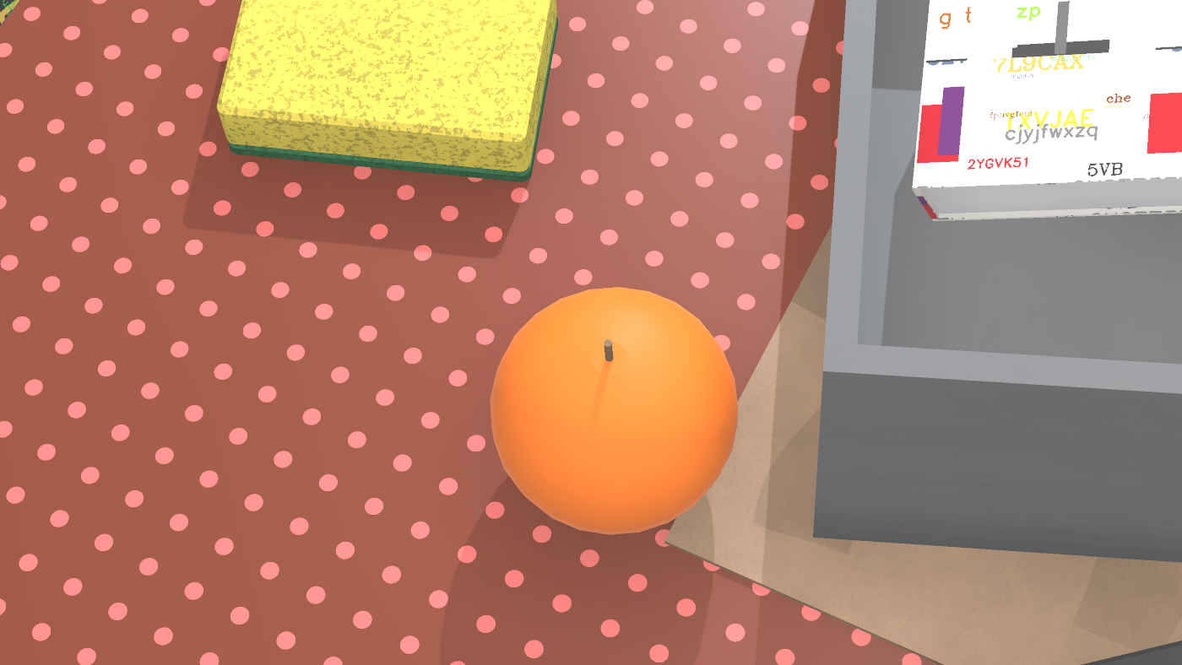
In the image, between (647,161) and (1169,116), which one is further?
(647,161)

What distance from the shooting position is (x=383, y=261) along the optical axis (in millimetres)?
942

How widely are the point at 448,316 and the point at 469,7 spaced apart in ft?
0.367

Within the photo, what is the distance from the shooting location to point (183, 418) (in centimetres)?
91.8

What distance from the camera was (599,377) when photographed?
83.3cm

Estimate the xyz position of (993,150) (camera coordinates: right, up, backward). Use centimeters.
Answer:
(12.1, 5.5, -81.4)

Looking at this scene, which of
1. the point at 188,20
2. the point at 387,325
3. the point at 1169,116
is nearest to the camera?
the point at 1169,116

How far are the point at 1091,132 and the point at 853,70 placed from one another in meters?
0.075

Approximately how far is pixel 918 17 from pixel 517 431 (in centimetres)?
23.9

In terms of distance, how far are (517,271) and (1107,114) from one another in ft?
0.747

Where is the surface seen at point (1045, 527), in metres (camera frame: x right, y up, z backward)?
(0.144, -0.062, -0.859)

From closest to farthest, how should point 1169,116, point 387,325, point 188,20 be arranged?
point 1169,116 < point 387,325 < point 188,20

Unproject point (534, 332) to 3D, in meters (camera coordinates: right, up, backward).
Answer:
(-0.018, 0.000, -0.852)

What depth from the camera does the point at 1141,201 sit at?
2.664ft

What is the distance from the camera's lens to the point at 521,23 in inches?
37.41

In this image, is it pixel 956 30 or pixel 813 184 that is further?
pixel 813 184

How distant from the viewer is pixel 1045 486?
832 millimetres

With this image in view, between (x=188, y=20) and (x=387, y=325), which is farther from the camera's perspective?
(x=188, y=20)

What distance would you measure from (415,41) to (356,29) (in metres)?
0.022

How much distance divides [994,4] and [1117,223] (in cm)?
13.0

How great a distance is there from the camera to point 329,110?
36.90 inches

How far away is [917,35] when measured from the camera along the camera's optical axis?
970 mm

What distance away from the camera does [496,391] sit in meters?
0.856
